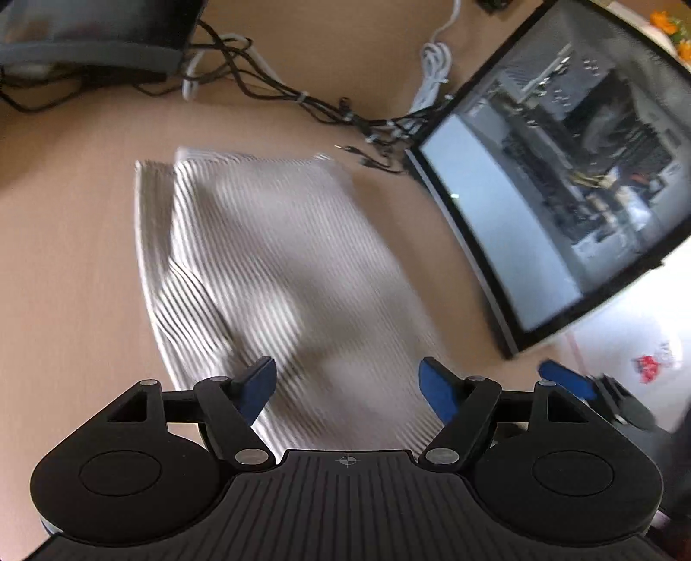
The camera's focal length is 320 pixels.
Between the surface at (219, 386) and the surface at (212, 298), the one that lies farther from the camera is the surface at (212, 298).
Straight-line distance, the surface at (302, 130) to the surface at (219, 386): 14 in.
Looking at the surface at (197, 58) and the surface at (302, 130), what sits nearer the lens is the surface at (197, 58).
